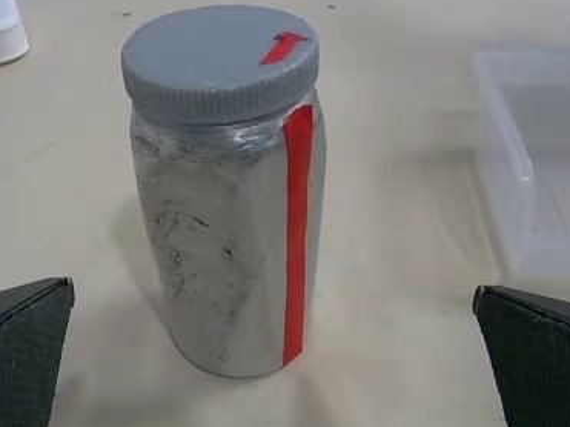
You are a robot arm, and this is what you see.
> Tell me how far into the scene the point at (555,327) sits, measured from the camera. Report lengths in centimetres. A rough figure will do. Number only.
8
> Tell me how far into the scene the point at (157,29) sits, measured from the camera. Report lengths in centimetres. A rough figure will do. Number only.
15
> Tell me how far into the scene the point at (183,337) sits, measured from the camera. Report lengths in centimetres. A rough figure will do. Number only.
18
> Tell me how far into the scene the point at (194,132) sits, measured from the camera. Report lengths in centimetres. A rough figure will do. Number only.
13
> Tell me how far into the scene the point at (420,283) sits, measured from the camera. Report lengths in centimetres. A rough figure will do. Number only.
22
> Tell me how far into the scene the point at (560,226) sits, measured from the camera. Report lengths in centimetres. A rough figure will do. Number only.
24
